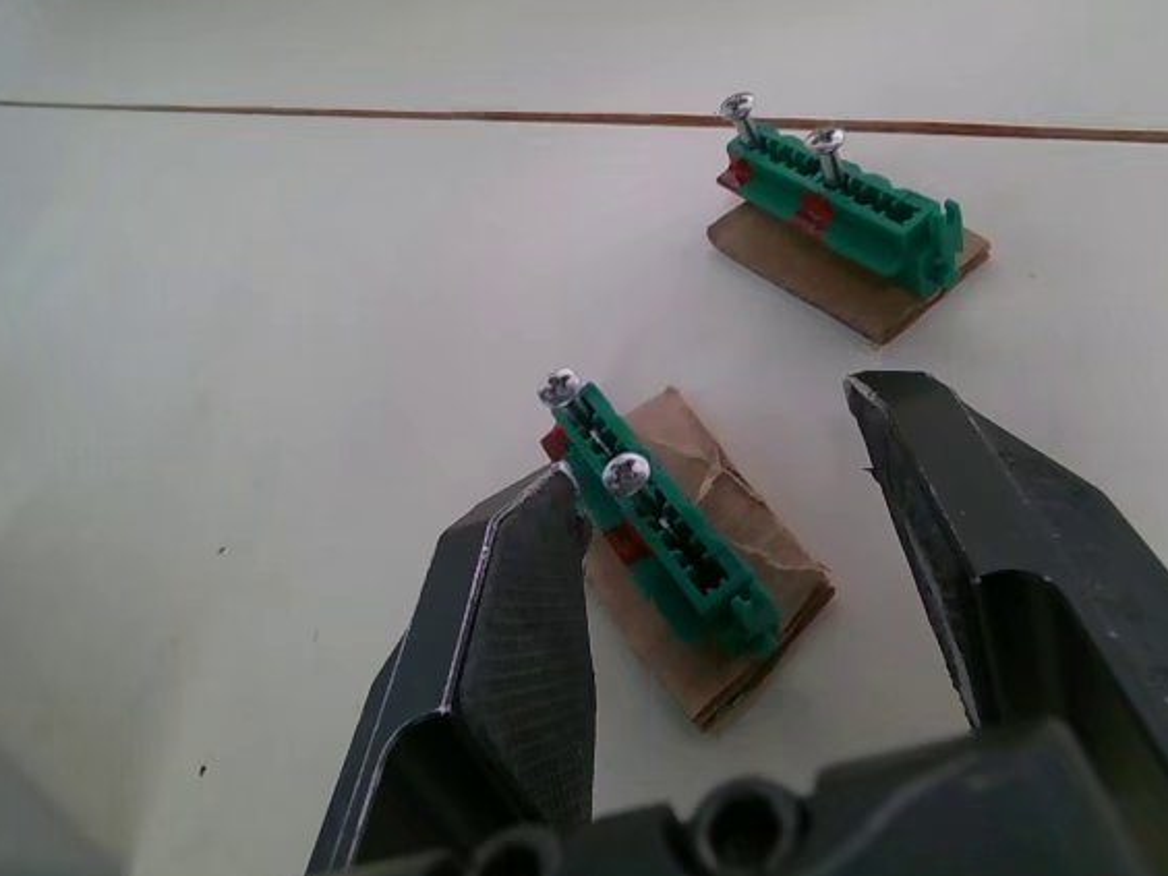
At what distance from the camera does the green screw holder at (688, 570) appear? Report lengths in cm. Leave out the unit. 11.1
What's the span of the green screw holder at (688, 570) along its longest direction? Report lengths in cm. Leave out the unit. 4.7
